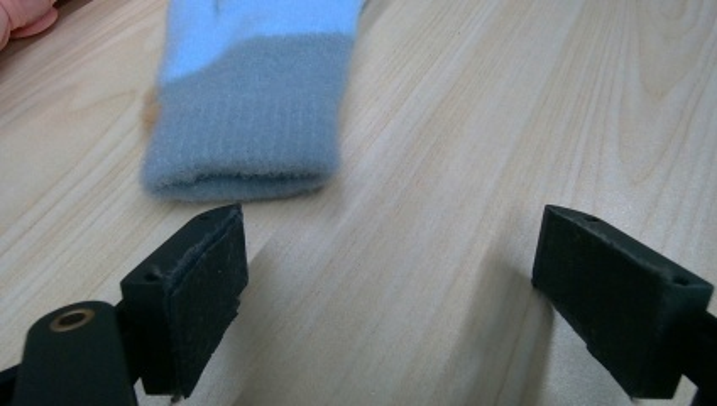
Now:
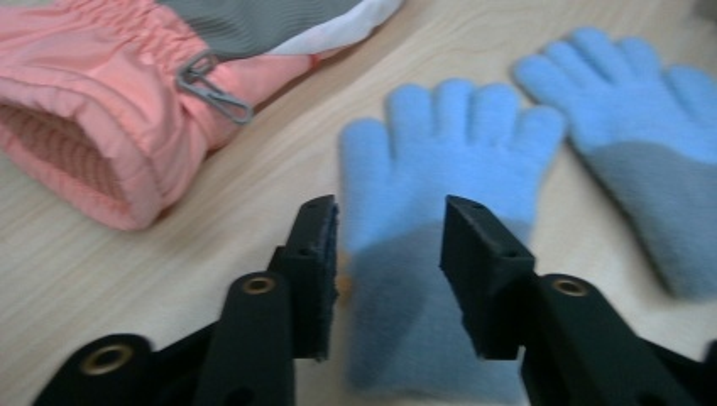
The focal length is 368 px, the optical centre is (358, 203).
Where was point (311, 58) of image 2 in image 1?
out of view
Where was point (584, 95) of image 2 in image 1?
out of view
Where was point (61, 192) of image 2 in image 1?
out of view
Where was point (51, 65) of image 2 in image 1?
out of view
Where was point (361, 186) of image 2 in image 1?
[181, 35]
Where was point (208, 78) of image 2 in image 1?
out of view
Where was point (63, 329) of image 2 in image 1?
out of view
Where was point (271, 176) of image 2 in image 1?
[97, 50]
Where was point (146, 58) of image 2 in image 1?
out of view
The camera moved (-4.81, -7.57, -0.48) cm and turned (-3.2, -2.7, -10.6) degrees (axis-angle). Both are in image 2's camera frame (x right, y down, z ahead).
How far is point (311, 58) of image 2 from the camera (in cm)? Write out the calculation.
Same point in image 1: out of view, so can't triangulate
Estimated depth ≈ 15.9 cm
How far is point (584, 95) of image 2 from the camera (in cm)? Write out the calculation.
Same point in image 1: out of view, so can't triangulate
Estimated depth ≈ 16.7 cm
